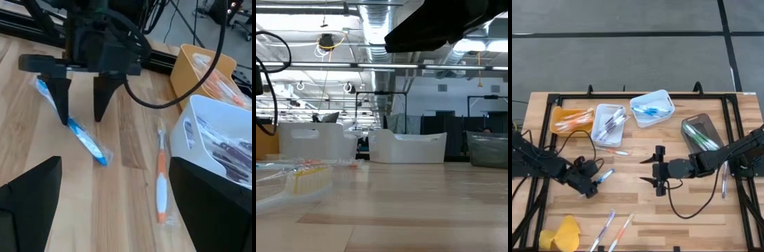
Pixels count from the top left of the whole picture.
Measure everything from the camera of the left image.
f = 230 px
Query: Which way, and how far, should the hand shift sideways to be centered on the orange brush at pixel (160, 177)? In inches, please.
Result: Right 3.3 in.
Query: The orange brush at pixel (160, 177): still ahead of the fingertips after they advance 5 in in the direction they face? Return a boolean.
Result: True
